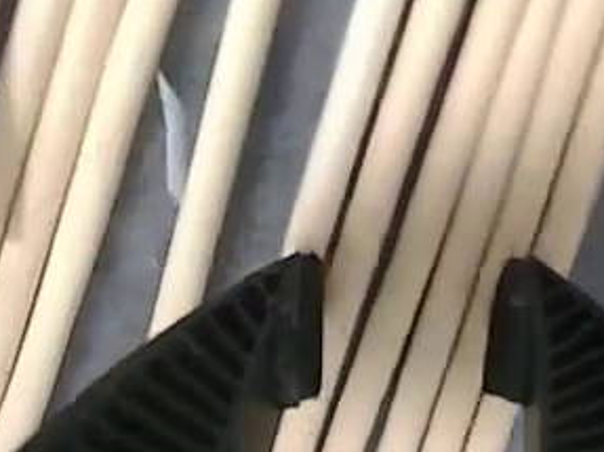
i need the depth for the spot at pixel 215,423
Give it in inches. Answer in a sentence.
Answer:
The spot at pixel 215,423 has a depth from the camera of 3.9in.
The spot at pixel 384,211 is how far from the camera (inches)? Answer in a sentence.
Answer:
Measured from the camera, the spot at pixel 384,211 is 4.9in away.
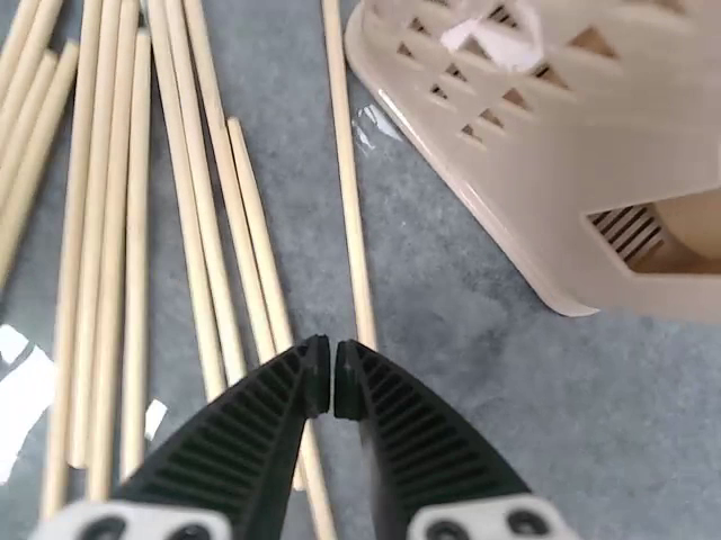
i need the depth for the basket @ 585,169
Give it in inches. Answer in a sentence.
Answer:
The basket @ 585,169 has a depth from the camera of 4.8in.
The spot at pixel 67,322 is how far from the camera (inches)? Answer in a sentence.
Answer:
Measured from the camera, the spot at pixel 67,322 is 6.5in away.
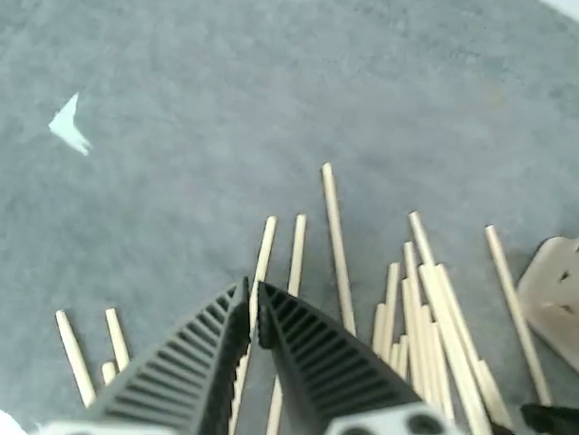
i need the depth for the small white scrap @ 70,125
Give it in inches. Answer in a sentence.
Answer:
The small white scrap @ 70,125 has a depth from the camera of 9.5in.
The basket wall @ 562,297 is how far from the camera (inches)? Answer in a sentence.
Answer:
Measured from the camera, the basket wall @ 562,297 is 10.3in away.
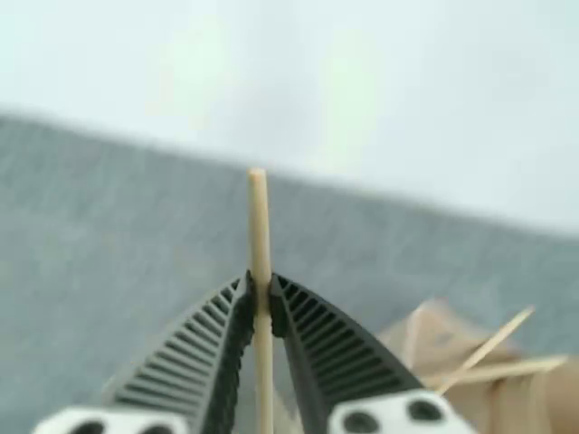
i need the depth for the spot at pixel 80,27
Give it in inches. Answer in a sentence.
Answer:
The spot at pixel 80,27 has a depth from the camera of 13.6in.
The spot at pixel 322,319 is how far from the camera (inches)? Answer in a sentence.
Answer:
Measured from the camera, the spot at pixel 322,319 is 4.2in away.
